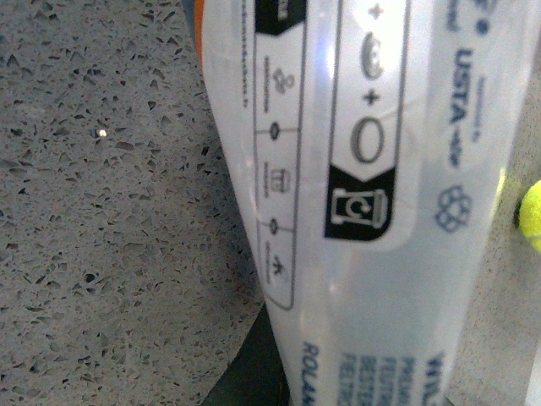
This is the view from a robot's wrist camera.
the spot at [523, 248] camera range (mm) ... 282
sensor-to-spot at [438, 178] distance (mm) ... 47
farthest of the spot at [28, 78] and the spot at [209, 247] ... spot at [209, 247]
the spot at [458, 187] vs the spot at [151, 51] farther ... spot at [151, 51]
the spot at [23, 135] distance to camera (mm) ... 86
true distance the spot at [209, 247] to the spot at [458, 187] (mm) ... 88
